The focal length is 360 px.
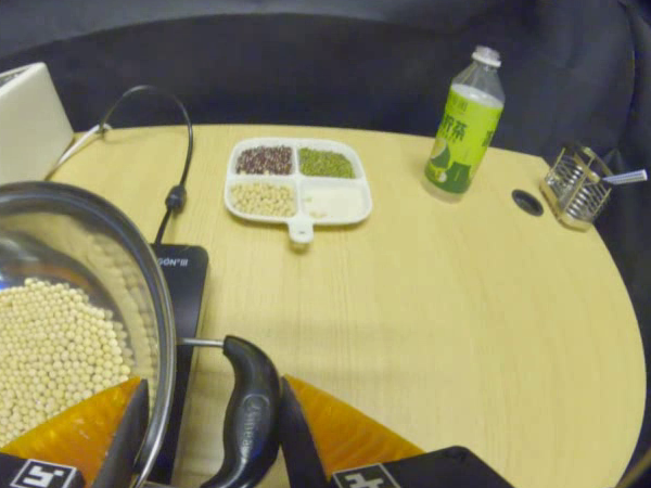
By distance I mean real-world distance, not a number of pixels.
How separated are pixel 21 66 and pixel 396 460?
28.50 inches

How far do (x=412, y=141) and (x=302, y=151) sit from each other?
7.89 inches

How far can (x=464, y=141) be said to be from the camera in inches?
14.19

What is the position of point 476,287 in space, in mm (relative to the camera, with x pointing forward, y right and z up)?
(342, 163, -49)

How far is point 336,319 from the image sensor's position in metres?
0.296

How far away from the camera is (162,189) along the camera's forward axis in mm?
369

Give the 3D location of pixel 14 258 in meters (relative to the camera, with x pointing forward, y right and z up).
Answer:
(0.174, -0.216, -0.011)

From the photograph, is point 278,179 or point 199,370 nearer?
point 199,370

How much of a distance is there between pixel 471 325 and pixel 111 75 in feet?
2.107

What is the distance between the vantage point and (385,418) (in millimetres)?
240

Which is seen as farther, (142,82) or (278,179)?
(142,82)

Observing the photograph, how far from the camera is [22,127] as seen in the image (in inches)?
10.95

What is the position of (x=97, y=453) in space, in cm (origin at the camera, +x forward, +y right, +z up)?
(6.7, -5.9, -7.1)

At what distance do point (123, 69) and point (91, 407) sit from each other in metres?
0.577

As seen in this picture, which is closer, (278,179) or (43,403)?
(43,403)

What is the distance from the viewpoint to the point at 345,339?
0.283 metres

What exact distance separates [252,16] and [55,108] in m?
0.341

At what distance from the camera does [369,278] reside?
33.1cm

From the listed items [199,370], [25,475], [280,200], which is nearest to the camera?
[25,475]

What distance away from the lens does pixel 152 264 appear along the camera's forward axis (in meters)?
0.137

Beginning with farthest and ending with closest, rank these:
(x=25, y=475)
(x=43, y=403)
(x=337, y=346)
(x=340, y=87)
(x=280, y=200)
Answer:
(x=340, y=87) > (x=280, y=200) > (x=337, y=346) > (x=43, y=403) > (x=25, y=475)

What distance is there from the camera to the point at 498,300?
33.4 centimetres

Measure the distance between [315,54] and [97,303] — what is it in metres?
0.523
